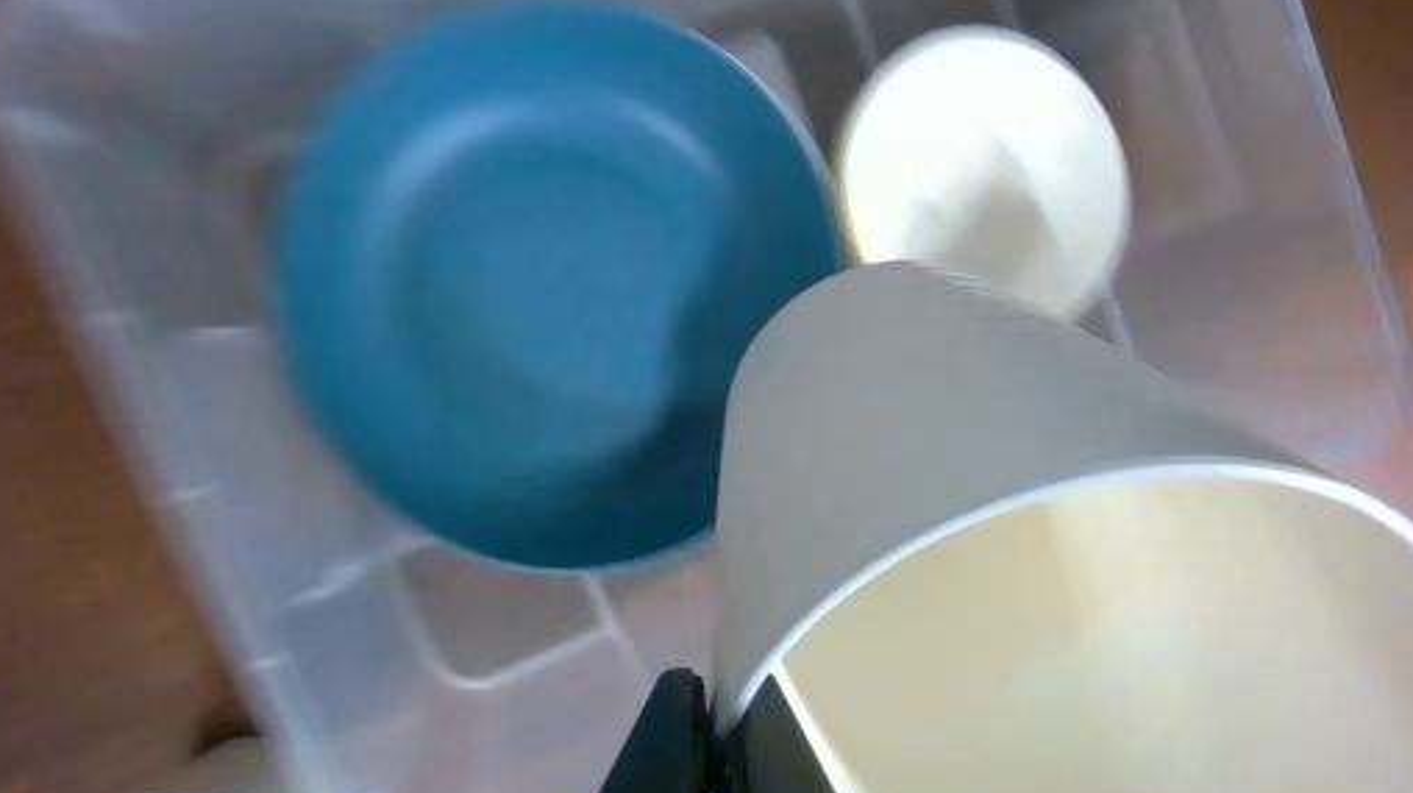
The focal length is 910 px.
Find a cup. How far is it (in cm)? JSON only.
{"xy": [1102, 644], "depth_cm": 14.8}
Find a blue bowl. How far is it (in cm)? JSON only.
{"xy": [560, 212], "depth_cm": 36.4}
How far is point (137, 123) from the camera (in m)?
0.29
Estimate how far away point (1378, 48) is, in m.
0.47
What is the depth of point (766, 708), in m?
0.08
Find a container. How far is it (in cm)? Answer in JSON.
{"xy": [449, 674], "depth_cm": 38.4}
